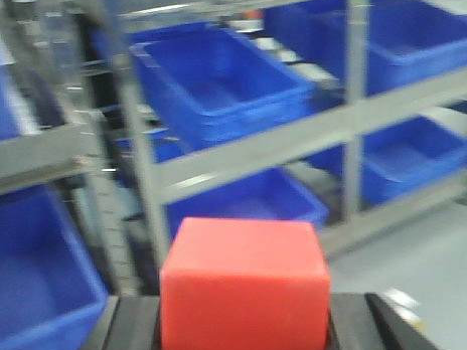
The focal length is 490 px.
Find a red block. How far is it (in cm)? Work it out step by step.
Position in the image: (244, 322)
Edges: (160, 314), (328, 321)
Size in the image = sqrt((328 - 160)^2 + (321 - 314)^2) = 168 px
Real size: about 3.4 cm
Distance from the camera = focal length * real size / size in the image = 490 * 3.4 / 168 = 9.9 cm
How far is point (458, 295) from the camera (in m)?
1.59
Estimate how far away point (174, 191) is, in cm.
118.0
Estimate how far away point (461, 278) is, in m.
1.66
